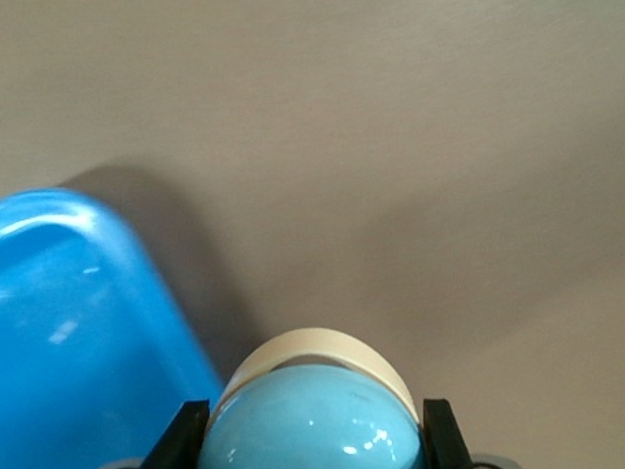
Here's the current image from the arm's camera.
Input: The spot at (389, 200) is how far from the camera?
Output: 0.231m
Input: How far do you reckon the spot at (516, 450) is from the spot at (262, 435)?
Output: 0.184m
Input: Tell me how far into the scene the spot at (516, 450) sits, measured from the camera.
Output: 0.255m
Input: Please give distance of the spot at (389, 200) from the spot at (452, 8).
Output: 0.083m
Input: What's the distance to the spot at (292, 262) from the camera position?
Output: 0.240m
